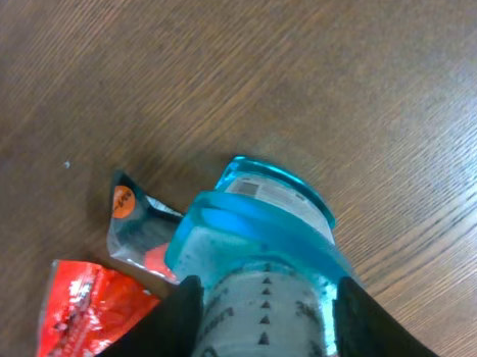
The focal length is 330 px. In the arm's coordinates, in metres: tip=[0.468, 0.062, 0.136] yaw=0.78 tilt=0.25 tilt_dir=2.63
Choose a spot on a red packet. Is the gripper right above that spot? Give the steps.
Red packet: at (98, 302)
Where the gripper would land: (282, 184)
Offset right in the picture ~ -0.126 m
Offset up in the picture ~ -0.081 m
Picture right, in the arm's axes = (cos(yaw), sin(yaw)) = (cos(0.78), sin(0.78)) = (0.711, 0.703)
Picture up, in the arm's axes = (-sin(yaw), cos(yaw)) = (-0.703, 0.711)
Move = offset right * picture right + offset up * picture up = -0.126 * (0.711, 0.703) + (-0.081) * (-0.703, 0.711) = (-0.033, -0.146) m
Goal = tip + move = (0.468, 0.062) + (-0.033, -0.146) = (0.435, -0.084) m
Distance to move = sqrt((-0.033)**2 + (-0.146)**2) = 0.150 m
Lined up (within 0.02 m)? 0.150 >= 0.02, so no
